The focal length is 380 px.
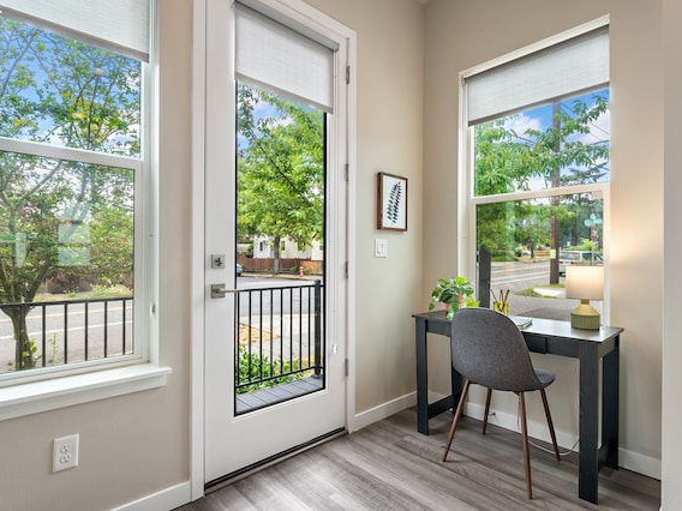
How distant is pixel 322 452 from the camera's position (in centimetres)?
223

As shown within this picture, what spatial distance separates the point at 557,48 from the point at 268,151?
1916 mm

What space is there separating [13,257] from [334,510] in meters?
1.69

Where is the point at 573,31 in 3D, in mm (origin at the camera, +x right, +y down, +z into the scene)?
(1387, -1340, 2338)

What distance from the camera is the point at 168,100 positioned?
1703 mm

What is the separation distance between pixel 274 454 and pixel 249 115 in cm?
187

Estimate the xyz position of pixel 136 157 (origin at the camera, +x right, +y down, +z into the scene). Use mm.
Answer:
(-921, -439, 1703)

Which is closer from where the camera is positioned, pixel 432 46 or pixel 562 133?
pixel 562 133

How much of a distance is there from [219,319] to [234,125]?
1.00m

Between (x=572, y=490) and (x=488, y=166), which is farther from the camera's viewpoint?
(x=488, y=166)

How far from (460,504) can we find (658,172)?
76.5 inches

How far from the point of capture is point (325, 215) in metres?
2.43

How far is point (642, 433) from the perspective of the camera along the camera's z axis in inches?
82.2

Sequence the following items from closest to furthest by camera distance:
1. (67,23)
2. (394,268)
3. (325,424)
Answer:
(67,23) < (325,424) < (394,268)

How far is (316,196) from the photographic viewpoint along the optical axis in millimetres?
2403

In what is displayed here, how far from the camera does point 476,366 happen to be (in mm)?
2035

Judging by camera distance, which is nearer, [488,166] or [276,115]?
[276,115]

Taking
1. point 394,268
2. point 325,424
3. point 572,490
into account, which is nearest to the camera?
point 572,490

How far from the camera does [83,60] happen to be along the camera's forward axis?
1.56 m

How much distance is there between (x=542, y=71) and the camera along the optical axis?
2.49m

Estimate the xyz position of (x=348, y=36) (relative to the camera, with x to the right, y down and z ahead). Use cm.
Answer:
(5, -142, 249)

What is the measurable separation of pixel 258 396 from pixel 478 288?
172cm

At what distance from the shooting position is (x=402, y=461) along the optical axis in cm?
216
